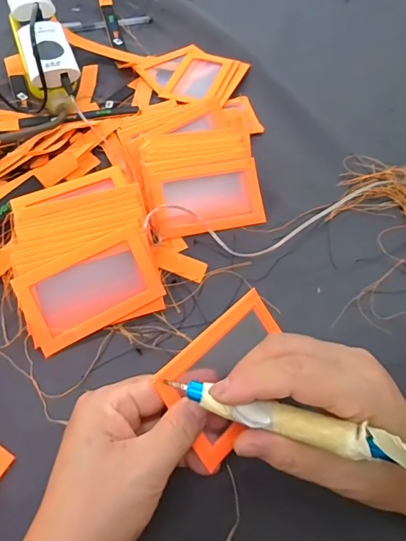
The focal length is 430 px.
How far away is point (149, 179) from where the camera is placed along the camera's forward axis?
38.7 centimetres

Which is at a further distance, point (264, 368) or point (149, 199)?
point (149, 199)

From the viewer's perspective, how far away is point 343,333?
1.194 ft

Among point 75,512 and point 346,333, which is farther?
point 346,333

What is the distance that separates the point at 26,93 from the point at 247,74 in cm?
27.7

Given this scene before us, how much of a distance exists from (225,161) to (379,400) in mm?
250

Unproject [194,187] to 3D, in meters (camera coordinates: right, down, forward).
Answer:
(-0.009, -0.079, 0.398)

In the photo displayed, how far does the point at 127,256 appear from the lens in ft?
1.115

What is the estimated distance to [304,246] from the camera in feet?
1.336

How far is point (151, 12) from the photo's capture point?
0.579 metres

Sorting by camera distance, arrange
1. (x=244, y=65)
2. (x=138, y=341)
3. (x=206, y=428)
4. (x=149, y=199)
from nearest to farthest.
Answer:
(x=206, y=428), (x=138, y=341), (x=149, y=199), (x=244, y=65)

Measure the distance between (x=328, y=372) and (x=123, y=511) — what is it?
123mm

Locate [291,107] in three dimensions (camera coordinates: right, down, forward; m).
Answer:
(0.106, -0.197, 0.506)

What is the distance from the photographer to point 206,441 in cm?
27.6

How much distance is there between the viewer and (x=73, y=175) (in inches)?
15.91

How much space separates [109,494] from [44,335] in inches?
5.42

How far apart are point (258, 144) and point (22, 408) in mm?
350

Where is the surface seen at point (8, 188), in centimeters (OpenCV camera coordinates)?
(-18.0, -7.6, 36.9)

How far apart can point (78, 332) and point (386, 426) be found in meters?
0.210

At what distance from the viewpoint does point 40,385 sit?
31.2cm

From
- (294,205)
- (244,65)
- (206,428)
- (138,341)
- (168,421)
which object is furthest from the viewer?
(244,65)

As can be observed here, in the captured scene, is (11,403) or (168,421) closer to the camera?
(168,421)

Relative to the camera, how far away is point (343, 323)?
0.369 meters
